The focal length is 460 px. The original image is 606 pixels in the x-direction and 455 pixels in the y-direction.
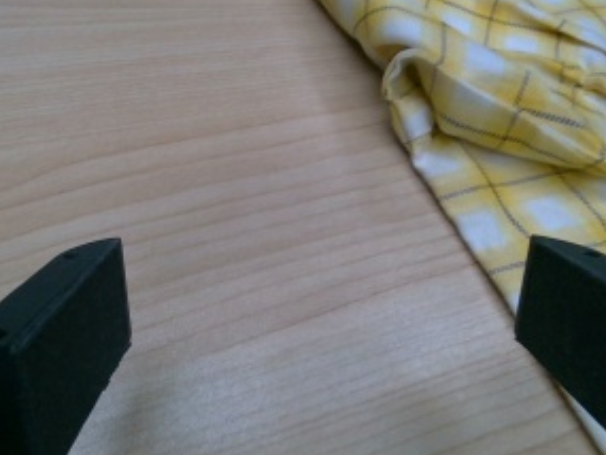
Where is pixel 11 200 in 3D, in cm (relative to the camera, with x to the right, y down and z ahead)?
(-8.9, -0.8, 13.6)

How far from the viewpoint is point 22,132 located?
5.96 inches

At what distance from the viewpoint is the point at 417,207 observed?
0.15 m

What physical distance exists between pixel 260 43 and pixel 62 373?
0.17 meters

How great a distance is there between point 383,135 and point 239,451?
11.8 cm

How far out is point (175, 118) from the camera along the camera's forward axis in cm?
16.4

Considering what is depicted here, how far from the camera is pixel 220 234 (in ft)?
0.46

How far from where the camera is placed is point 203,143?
0.16 meters

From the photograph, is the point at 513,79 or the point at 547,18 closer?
the point at 513,79

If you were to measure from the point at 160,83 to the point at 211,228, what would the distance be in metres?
0.07

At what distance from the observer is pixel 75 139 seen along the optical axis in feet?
0.50

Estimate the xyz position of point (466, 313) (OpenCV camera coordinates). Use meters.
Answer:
(0.046, 0.025, 0.134)

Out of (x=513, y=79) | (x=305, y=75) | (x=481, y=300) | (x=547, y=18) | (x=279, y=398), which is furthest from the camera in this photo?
(x=547, y=18)

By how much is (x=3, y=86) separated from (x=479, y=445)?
192 millimetres

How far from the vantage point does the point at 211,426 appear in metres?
0.11

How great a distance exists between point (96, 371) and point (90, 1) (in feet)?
0.61

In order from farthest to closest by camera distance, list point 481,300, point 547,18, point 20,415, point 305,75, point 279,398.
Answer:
point 547,18 → point 305,75 → point 481,300 → point 279,398 → point 20,415

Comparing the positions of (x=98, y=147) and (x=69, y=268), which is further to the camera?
(x=98, y=147)

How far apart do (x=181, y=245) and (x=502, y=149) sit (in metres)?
0.11

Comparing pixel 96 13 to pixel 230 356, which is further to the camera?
pixel 96 13

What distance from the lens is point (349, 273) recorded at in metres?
0.14

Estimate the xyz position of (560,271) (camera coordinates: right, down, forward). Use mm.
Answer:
(46, 8, 85)

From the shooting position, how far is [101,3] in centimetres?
20.0
